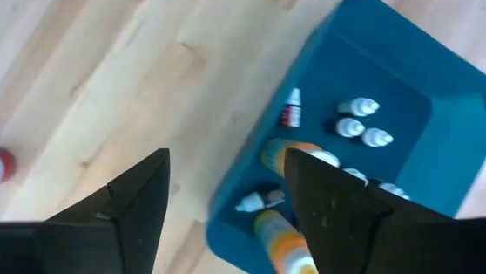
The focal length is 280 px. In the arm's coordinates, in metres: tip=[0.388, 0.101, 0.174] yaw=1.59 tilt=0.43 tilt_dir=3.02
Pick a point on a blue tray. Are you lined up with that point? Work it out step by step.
Blue tray: pixel (417, 169)
Where the gripper would land: (205, 145)
Error right in the picture ~ 0.228 m
Error up in the picture ~ -0.025 m
Picture right, in the arm's axes = (cos(yaw), sin(yaw)) = (cos(1.59), sin(1.59)) = (-0.019, 1.000)
Picture up, in the arm's axes = (-sin(yaw), cos(yaw)) = (-1.000, -0.019)
Move = error right * picture right + error up * picture up = 0.228 * (-0.019, 1.000) + (-0.025) * (-1.000, -0.019) = (0.021, 0.228) m
Target = tip + move = (0.388, 0.101) + (0.021, 0.228) = (0.409, 0.329) m
Distance to move = sqrt(0.021**2 + 0.228**2) = 0.229 m
Lined up (within 0.02 m)? 0.229 >= 0.02, so no
